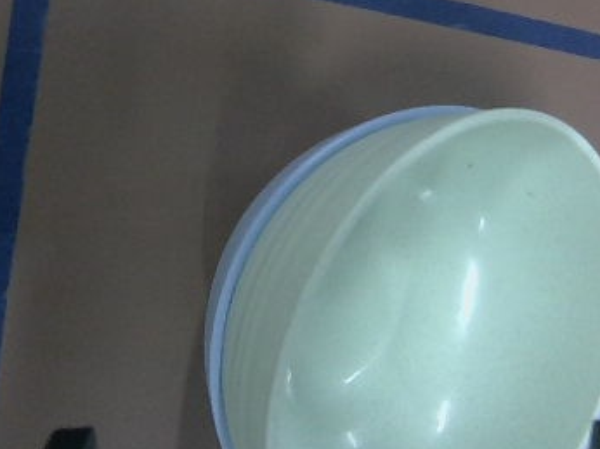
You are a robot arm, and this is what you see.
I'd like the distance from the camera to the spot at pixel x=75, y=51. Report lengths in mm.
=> 233
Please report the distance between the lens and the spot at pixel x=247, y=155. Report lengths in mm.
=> 258
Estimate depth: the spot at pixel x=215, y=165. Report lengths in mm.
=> 255
